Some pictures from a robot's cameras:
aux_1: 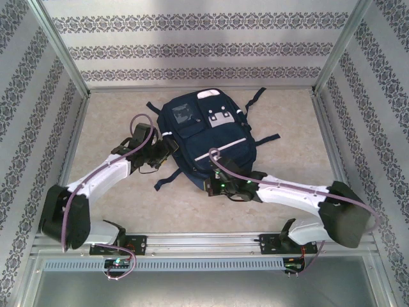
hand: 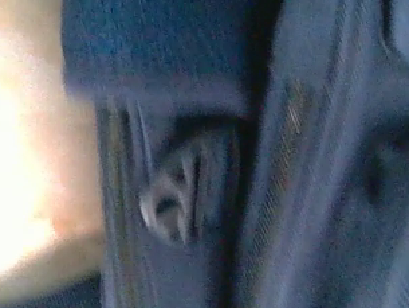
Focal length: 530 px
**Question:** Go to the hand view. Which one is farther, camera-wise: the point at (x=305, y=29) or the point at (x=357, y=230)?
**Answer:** point at (x=357, y=230)

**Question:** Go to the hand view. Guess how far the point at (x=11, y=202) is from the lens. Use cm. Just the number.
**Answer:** 17.8

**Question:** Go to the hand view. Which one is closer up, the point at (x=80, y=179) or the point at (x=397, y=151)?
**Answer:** point at (x=397, y=151)

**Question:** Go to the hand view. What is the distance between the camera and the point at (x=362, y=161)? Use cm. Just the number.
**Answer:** 14.0

